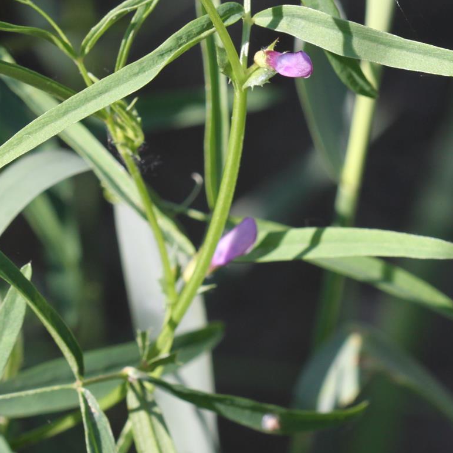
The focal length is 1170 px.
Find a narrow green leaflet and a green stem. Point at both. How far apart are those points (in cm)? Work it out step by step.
Narrow green leaflet: pixel (402, 50), depth ≈ 16.3 cm
Green stem: pixel (212, 227), depth ≈ 17.6 cm
Gap in the image plane ≈ 3.8 cm
Depth gap = 17.6 - 16.3 = 1.3 cm
Straight-line distance = √(gap in the image plane² + depth gap²) = √(3.8² + 1.3²) = 4.0 cm
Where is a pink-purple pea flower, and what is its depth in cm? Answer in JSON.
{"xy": [286, 62], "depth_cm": 16.2}
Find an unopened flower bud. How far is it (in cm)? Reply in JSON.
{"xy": [235, 243], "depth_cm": 19.5}
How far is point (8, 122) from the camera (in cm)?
22.6
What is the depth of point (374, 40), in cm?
16.4
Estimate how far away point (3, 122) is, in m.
0.226
